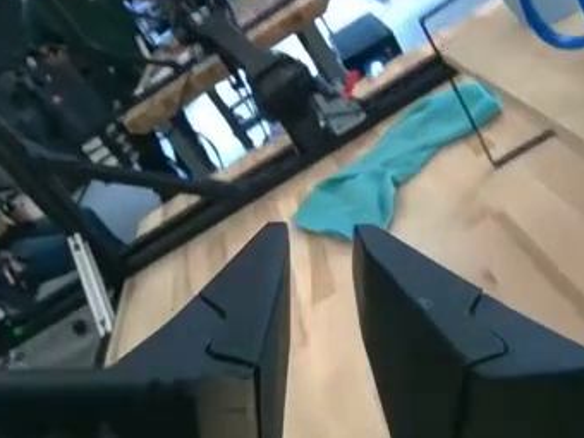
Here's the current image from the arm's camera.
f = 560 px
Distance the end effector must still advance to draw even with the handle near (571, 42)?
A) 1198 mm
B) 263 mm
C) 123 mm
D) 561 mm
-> B
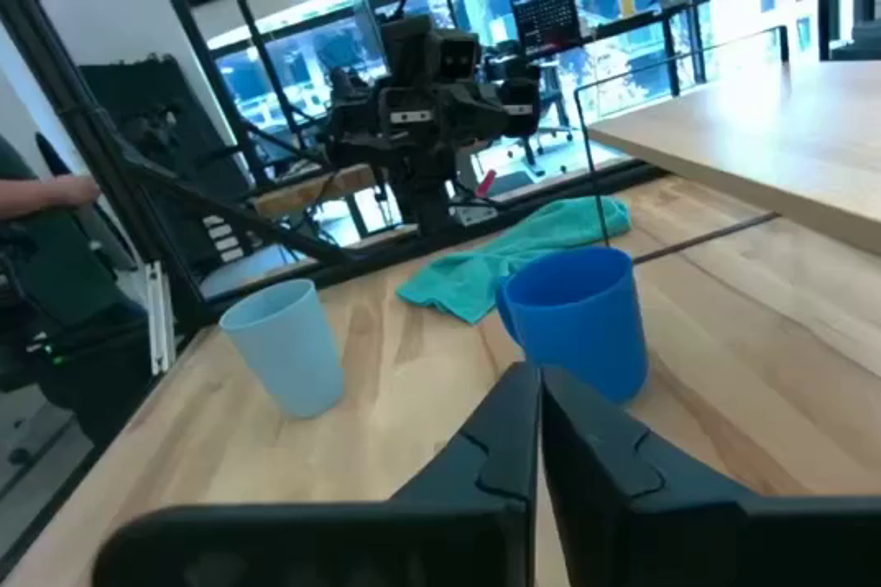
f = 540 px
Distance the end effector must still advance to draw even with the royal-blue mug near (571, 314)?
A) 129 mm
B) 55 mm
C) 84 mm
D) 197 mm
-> D
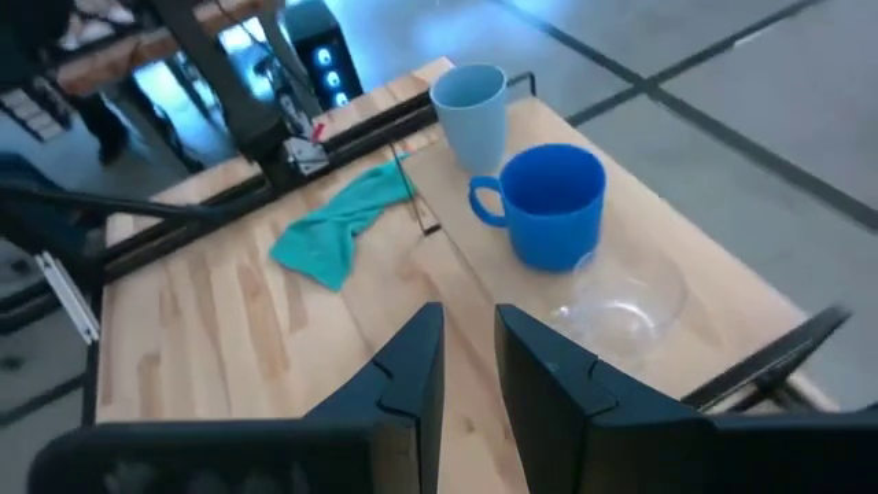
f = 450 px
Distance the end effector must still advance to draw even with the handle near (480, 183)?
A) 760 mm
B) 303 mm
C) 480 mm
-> B
